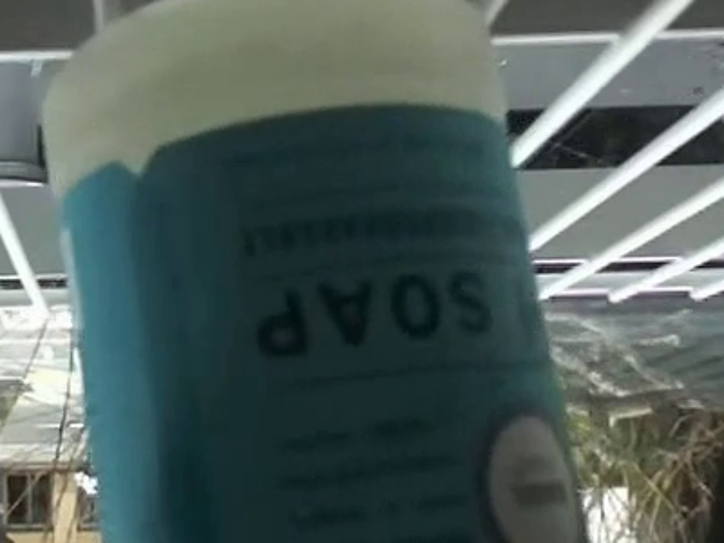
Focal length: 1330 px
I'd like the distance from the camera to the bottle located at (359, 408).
around 15.1 cm
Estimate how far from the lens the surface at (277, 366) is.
around 15.2 cm
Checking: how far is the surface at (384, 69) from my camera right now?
around 16.3 cm
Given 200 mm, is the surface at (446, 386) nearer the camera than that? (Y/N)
Y
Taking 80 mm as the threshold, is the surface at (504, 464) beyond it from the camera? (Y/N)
Y
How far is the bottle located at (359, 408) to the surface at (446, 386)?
around 1.0 cm
